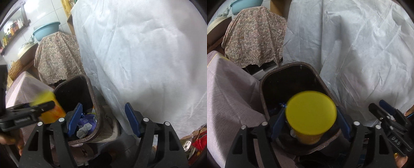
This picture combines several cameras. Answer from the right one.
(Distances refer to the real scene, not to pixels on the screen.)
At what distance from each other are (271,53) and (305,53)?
0.435 m

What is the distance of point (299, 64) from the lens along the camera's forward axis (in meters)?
0.307

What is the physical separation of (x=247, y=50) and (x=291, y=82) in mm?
514

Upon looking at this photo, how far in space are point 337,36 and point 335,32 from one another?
15 mm

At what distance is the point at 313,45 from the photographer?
0.350 metres

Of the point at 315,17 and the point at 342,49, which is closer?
the point at 342,49

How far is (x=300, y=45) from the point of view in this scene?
407 mm

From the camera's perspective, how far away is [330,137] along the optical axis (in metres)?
0.187

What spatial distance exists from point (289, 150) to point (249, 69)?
84.6 centimetres

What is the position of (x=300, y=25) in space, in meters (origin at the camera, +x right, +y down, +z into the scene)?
(-0.051, -0.285, 0.318)

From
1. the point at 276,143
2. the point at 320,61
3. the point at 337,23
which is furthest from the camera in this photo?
the point at 320,61

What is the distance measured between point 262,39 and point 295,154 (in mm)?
731

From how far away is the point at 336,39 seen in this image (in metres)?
0.226

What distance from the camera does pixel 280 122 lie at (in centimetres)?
8.5

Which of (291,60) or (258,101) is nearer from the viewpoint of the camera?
(258,101)

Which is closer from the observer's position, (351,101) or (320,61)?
(351,101)

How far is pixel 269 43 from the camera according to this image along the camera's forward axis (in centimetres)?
56.2

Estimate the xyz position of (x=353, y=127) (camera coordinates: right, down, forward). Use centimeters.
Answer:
(4.5, 4.5, 6.6)

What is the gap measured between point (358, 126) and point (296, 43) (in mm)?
459

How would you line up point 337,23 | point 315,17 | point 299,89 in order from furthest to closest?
point 299,89
point 315,17
point 337,23

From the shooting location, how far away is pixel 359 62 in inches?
7.03

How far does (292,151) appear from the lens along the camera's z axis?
0.480ft

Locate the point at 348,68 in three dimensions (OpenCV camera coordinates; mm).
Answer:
(116, -49, 225)
